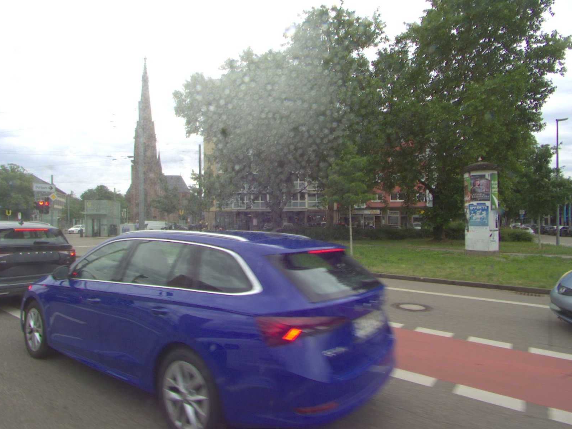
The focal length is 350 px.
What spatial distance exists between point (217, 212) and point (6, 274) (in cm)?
3755

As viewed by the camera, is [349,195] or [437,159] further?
[437,159]

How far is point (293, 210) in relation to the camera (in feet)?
170

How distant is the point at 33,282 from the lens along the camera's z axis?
4.02 metres

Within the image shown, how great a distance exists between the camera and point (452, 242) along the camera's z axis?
83.7ft

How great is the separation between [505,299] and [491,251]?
32.0ft

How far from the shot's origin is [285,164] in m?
30.0

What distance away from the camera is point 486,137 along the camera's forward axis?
824 inches

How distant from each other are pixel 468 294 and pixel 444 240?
70.7 ft

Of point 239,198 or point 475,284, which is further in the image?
point 239,198

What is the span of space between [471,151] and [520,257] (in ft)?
22.1

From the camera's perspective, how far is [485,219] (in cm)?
1663

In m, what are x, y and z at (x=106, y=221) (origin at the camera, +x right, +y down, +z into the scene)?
(-21.56, 0.74, 40.93)

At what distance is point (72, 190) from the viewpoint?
50.8 m

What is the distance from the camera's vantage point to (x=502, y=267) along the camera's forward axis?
43.6ft

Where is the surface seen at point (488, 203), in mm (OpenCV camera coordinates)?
(9187, -473, 16618)

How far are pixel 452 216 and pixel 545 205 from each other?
6.15m

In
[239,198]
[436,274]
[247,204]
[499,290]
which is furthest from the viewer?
[239,198]

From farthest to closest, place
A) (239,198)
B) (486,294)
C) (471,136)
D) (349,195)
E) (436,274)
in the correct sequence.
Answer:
(239,198)
(471,136)
(349,195)
(436,274)
(486,294)

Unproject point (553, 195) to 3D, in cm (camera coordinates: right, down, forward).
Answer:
(1489, -104, 2062)

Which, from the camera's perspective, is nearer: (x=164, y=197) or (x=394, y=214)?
(x=164, y=197)

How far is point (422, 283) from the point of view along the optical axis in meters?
9.88

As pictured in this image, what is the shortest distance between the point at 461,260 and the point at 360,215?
37.8 meters
